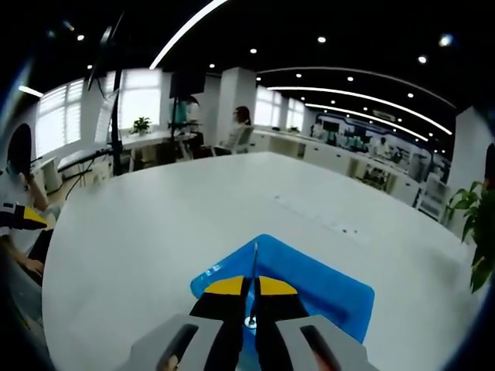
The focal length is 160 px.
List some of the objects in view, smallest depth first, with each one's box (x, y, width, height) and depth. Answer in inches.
blue plastic tray: [190, 234, 184, 122]; 5.7 in
black monitor: [169, 70, 37, 28]; 52.9 in
white desk: [122, 131, 71, 41]; 61.1 in
office chair: [211, 126, 43, 31]; 83.6 in
white cabinet: [304, 144, 46, 31]; 90.6 in
green potted plant: [131, 117, 20, 17]; 92.3 in
white cabinet: [249, 132, 22, 20]; 129.1 in
black monitor: [354, 126, 13, 12]; 166.0 in
black monitor: [323, 121, 17, 11]; 180.3 in

